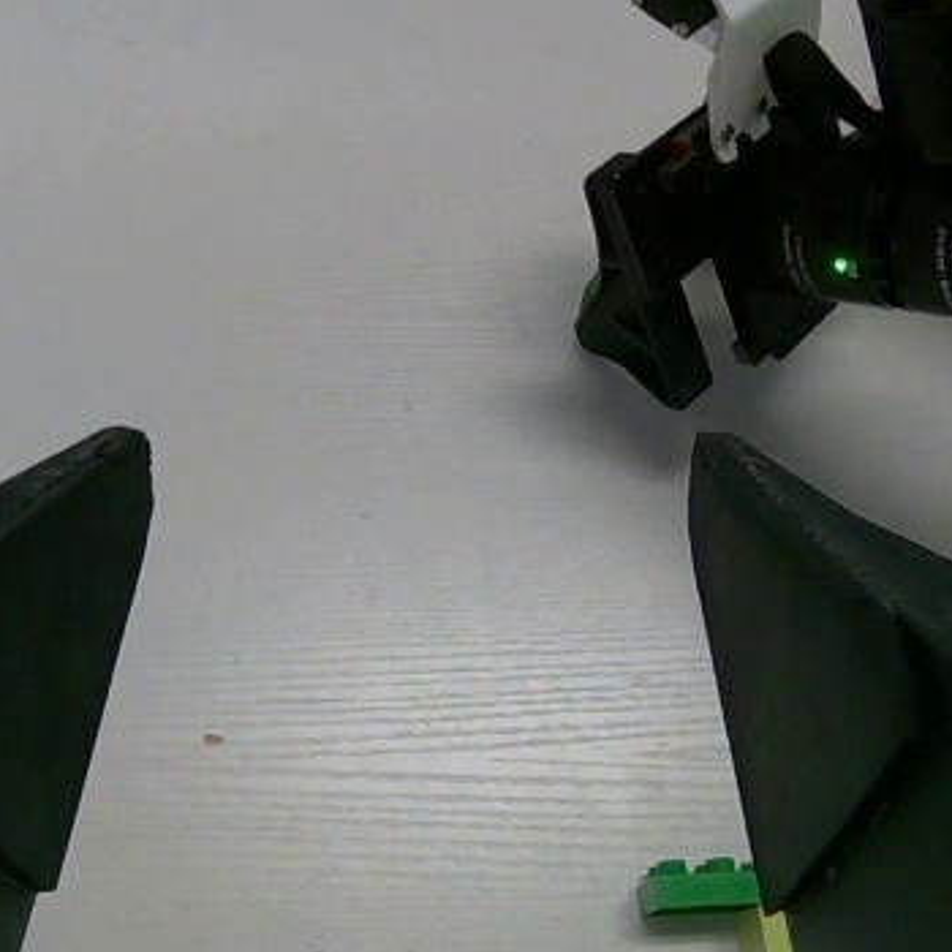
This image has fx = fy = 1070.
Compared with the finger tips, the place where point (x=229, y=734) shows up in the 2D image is lower.
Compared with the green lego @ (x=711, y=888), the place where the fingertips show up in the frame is higher.
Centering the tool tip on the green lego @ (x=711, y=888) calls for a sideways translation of 3 inches to the right.
